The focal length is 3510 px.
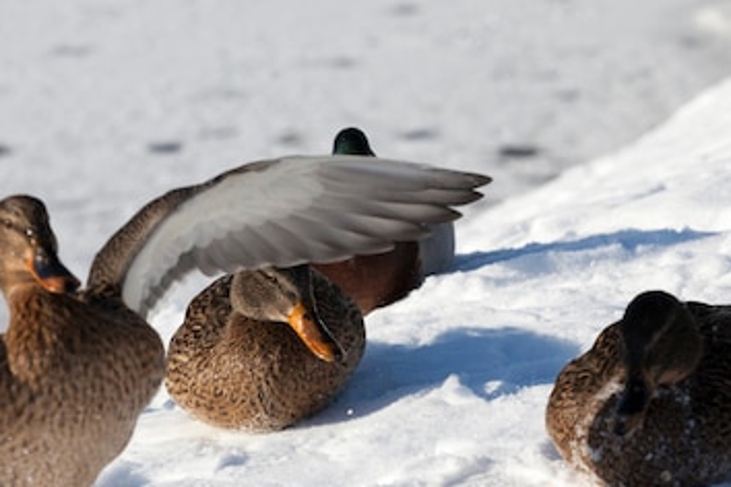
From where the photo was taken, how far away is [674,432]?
6.18 meters

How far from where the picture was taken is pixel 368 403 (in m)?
7.91

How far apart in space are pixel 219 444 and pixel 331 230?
2222 millimetres

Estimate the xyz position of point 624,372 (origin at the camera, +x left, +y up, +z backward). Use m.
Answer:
(-0.47, -0.23, -6.30)

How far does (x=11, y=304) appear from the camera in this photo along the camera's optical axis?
5.55 m

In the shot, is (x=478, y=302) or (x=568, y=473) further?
(x=478, y=302)

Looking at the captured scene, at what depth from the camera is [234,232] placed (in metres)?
5.76

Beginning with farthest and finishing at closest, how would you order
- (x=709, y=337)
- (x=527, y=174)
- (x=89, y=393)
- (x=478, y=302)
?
(x=527, y=174) > (x=478, y=302) > (x=709, y=337) > (x=89, y=393)

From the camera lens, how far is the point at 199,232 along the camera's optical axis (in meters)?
5.81

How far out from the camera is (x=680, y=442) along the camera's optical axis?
6.17 m

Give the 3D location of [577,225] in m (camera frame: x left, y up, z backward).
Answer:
(-0.64, 0.05, -10.55)

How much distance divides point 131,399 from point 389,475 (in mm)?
1434

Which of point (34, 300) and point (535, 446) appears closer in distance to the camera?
point (34, 300)

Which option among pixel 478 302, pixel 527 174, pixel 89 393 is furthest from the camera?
pixel 527 174

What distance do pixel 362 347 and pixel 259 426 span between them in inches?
18.4

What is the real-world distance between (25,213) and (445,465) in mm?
1675

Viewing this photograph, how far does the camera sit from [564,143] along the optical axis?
52.8ft

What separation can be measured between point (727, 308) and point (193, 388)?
5.22ft

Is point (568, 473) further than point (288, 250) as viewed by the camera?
Yes

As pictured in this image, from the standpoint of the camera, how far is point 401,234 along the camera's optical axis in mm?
5466

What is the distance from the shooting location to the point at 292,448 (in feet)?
24.7

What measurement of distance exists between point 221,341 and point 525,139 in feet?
27.5

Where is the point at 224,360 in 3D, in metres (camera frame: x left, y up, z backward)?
(0.32, -0.26, -7.82)
